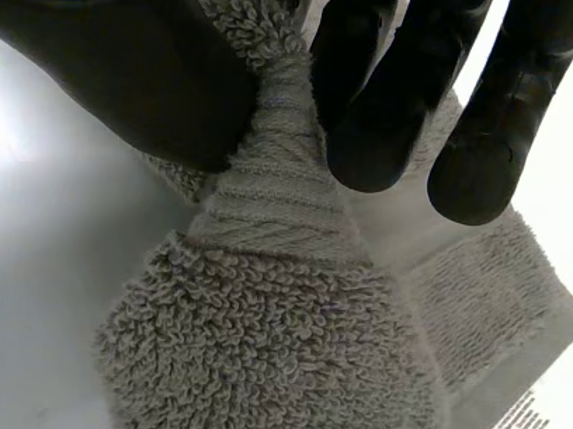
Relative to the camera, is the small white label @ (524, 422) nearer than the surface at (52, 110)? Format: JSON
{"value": false}
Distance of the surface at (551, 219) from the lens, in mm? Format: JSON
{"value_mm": 306}
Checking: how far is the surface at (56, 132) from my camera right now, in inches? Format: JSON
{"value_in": 7.6}
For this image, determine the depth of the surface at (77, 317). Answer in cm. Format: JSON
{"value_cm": 17.7}
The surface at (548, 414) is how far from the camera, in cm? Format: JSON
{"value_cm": 24.9}
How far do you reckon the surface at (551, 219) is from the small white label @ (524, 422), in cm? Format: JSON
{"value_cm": 11.9}
